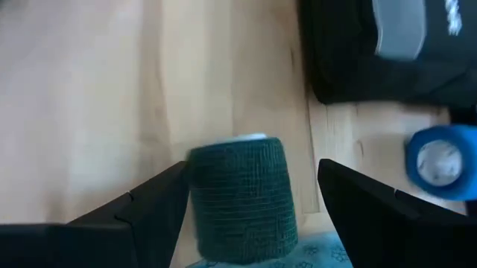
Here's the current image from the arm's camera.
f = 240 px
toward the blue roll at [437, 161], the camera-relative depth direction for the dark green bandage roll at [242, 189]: farther
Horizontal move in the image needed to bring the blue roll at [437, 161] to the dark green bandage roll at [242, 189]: left.
